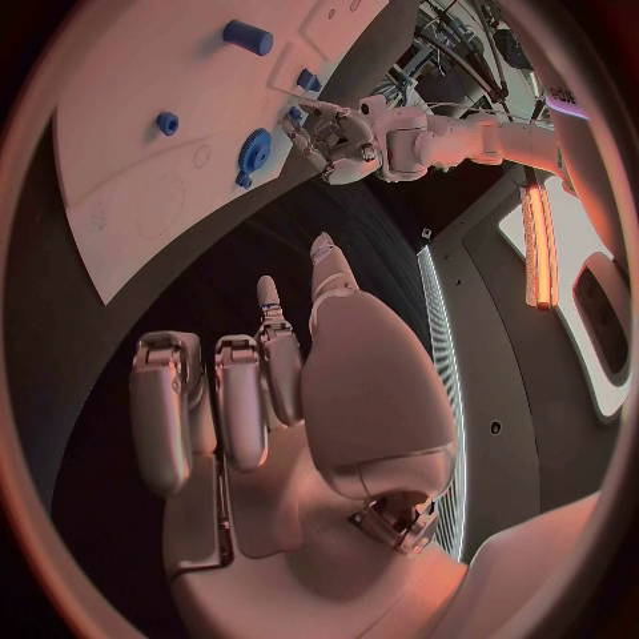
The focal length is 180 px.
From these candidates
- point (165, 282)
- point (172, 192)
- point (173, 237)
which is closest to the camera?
point (172, 192)

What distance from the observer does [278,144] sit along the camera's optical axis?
0.265m

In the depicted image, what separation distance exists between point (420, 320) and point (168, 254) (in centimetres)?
223.2

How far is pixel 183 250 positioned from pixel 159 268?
0.182 ft

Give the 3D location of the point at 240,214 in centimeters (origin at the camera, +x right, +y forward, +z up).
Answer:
(-16.8, 36.0, 18.8)

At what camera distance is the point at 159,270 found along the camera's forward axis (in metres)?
0.206

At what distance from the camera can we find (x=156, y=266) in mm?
195

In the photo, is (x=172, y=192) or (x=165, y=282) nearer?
(x=172, y=192)

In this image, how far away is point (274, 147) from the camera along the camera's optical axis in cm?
26.2

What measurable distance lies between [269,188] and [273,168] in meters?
0.087

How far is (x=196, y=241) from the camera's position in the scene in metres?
0.271

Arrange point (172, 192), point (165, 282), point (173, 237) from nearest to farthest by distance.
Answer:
point (172, 192) < point (173, 237) < point (165, 282)

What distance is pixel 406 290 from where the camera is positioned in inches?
72.95

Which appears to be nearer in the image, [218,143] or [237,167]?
[218,143]

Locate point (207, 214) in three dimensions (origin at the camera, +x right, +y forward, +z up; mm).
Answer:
(-161, 223, 124)

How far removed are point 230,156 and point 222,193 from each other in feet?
0.181

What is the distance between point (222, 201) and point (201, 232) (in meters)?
0.071

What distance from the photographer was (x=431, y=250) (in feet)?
8.354

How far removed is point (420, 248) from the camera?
2727mm

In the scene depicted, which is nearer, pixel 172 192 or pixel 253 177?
pixel 172 192

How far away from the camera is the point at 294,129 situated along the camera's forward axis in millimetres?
201

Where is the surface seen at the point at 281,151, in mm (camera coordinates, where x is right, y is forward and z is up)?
(-66, 293, 266)

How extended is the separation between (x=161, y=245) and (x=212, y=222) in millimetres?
143
